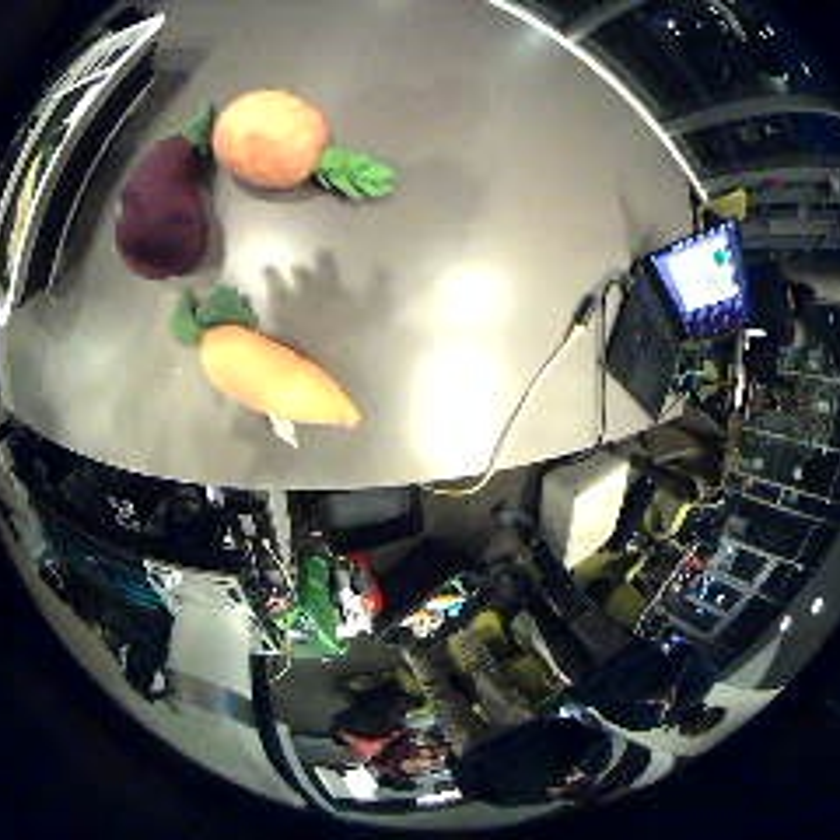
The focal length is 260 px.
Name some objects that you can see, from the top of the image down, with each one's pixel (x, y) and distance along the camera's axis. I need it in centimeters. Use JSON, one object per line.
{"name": "orange carrot", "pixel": [246, 365], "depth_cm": 17.5}
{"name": "white box", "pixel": [582, 502], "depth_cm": 107.1}
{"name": "yellow chair", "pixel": [593, 568], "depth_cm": 172.1}

